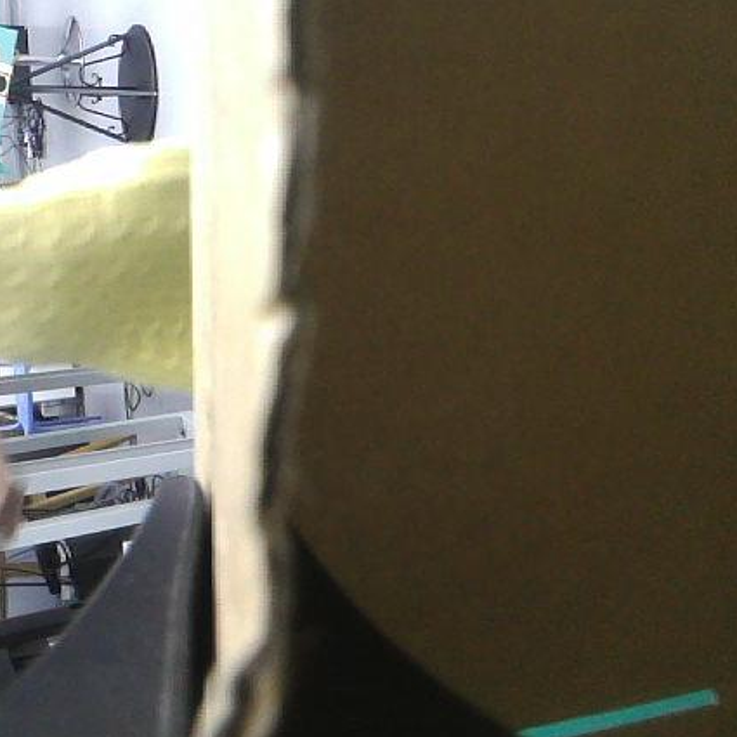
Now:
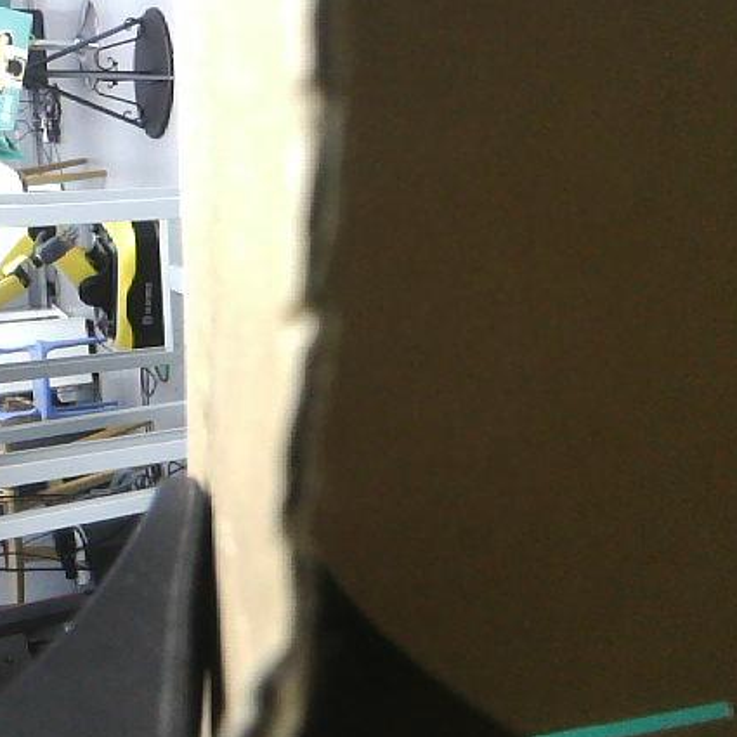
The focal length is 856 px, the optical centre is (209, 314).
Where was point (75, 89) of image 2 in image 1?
[59, 104]
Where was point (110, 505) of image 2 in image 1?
[95, 518]
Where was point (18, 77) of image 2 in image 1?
[2, 92]
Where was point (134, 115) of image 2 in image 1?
[118, 130]
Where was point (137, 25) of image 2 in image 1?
[122, 41]
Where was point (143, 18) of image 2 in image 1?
[127, 34]
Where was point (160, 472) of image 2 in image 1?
[144, 486]
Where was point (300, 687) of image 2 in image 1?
on the gripper
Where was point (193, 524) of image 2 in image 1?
on the gripper
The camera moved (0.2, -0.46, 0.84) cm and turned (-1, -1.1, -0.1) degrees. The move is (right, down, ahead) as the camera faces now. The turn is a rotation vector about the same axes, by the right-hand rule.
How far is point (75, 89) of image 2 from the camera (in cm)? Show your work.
Same point in image 1: (59, 104)
Lens distortion: small
Without the rotation = (59, 104) rotated by (1, 1.1, 0.1) degrees = (76, 89)
Shift in x = 76 - 75 = 1 px, too small to triangulate
Depth by eye ≈ 429.2 cm
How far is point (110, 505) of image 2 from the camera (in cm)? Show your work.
Same point in image 1: (95, 518)
Lens distortion: small
Without the rotation = (95, 518) rotated by (1, 1.1, 0.1) degrees = (112, 502)
Shift in y = 502 - 505 = -3 px, too small to triangulate
Depth by eye ≈ 204.5 cm
